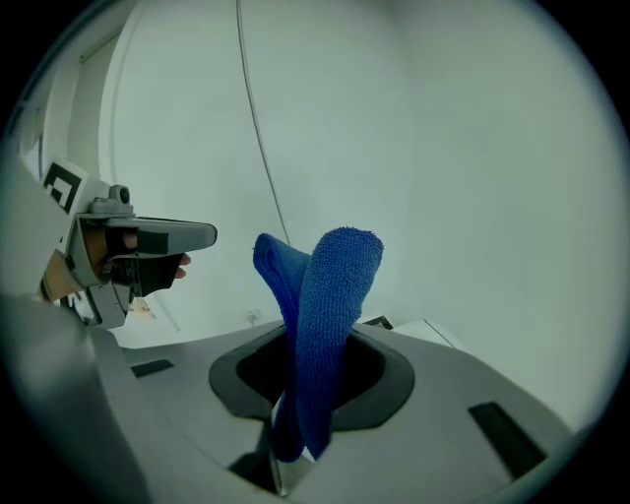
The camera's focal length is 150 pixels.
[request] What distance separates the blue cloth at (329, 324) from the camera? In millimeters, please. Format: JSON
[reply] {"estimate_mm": 68}
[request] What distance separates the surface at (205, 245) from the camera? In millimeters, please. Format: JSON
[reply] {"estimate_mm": 133}
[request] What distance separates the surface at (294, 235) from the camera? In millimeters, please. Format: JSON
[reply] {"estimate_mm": 653}
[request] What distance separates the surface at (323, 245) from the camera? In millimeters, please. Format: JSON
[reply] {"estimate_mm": 92}
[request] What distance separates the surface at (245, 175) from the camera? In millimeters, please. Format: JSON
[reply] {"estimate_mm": 494}
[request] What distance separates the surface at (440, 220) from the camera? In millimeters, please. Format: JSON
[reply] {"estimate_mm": 590}
